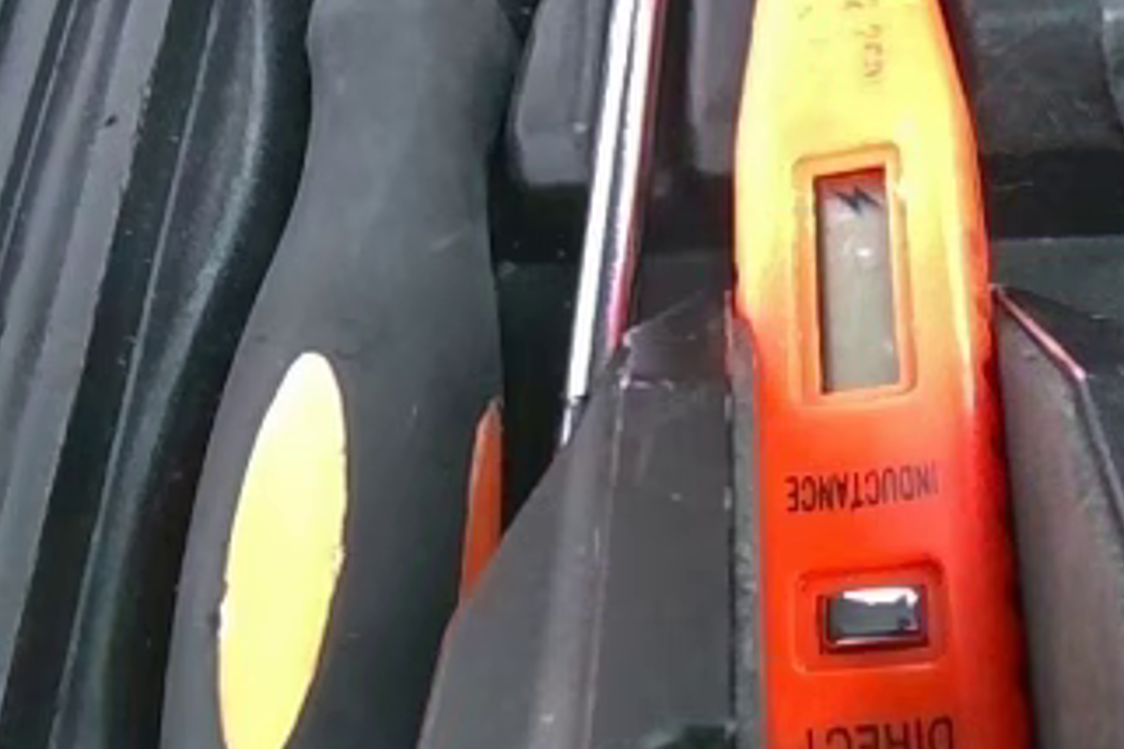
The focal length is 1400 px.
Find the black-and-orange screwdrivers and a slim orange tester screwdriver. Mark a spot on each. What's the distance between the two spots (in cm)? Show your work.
Black-and-orange screwdrivers: pixel (355, 544), depth ≈ 10.2 cm
Slim orange tester screwdriver: pixel (866, 400), depth ≈ 8.8 cm
Offset in the image plane ≈ 3.8 cm
Depth offset = 10.2 - 8.8 = 1.4 cm
Straight-line distance = √(offset in the image plane² + depth offset²) = √(3.8² + 1.4²) = 4.0 cm
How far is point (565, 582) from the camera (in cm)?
6.8
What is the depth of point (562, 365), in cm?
11.6
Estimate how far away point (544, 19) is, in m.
0.125
